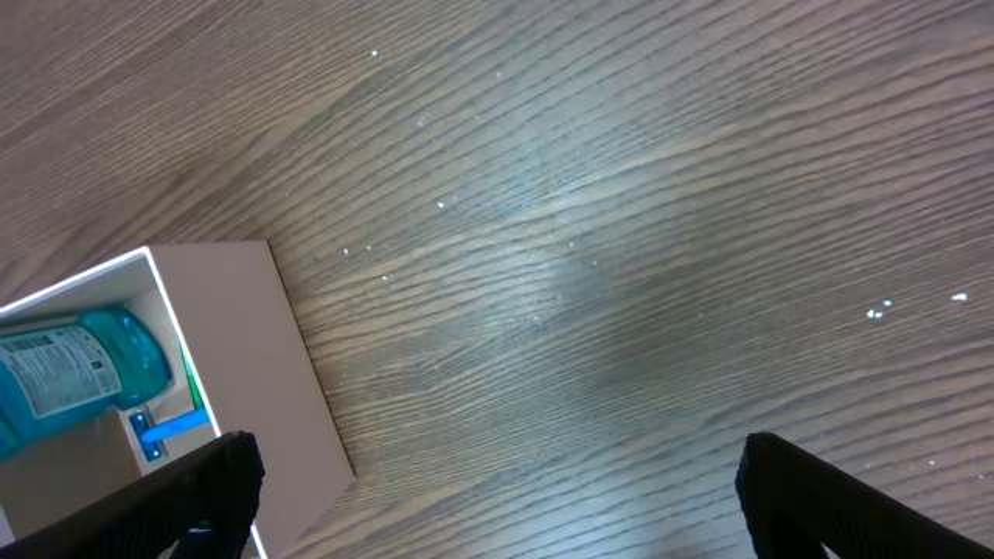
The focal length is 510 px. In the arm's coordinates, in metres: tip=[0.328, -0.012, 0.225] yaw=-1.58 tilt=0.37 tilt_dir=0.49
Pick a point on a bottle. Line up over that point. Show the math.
Bottle: pixel (84, 365)
Going straight down, the gripper lands at: (559, 293)
Gap right in the picture: about -0.313 m
Gap up in the picture: about -0.053 m
Picture right, in the arm's axes = (cos(yaw), sin(yaw)) = (cos(-1.58), sin(-1.58)) = (-0.009, -1.000)
Picture up, in the arm's axes = (-sin(yaw), cos(yaw)) = (1.000, -0.009)
Move = gap right * picture right + gap up * picture up = -0.313 * (-0.009, -1.000) + (-0.053) * (1.000, -0.009) = (-0.050, 0.313) m
Target = tip + move = (0.328, -0.012) + (-0.050, 0.313) = (0.278, 0.301) m
Length of the move = sqrt((-0.050)^2 + 0.313^2) = 0.317 m
Lined up to begin with (within 0.02 m)? 0.317 >= 0.02, so no
